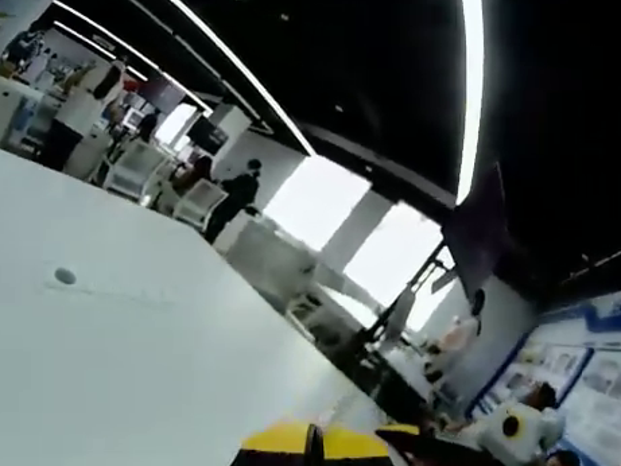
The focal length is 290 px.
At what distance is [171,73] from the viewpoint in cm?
575.3

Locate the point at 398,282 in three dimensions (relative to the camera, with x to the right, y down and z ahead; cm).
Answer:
(144.9, 78.3, 451.6)

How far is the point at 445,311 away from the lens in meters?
3.929

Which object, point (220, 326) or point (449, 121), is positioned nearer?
point (220, 326)

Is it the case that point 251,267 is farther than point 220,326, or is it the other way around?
point 251,267

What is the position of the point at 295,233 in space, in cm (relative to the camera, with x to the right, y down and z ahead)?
(-27.9, 1.2, 542.6)

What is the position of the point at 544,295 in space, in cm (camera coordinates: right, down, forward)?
(369.2, 75.8, 329.7)

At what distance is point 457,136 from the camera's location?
2.802 metres

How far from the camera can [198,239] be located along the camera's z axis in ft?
3.575

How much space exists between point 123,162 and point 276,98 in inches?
120.24

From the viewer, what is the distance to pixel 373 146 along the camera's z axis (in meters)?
4.367

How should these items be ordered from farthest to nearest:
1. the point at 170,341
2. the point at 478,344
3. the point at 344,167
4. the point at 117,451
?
the point at 344,167
the point at 478,344
the point at 170,341
the point at 117,451

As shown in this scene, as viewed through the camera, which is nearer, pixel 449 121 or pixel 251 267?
pixel 251 267

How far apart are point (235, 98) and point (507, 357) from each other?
7.055 metres

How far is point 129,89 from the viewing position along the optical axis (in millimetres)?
5501

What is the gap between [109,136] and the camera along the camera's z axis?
7.346 feet

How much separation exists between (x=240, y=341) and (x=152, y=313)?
205 millimetres

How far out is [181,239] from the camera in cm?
92.9

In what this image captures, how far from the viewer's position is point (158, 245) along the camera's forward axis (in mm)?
724

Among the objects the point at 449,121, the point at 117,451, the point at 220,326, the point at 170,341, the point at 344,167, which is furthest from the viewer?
the point at 344,167

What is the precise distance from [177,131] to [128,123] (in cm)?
378.4

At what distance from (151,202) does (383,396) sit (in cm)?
364.2

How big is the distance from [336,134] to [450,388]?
14.787 ft
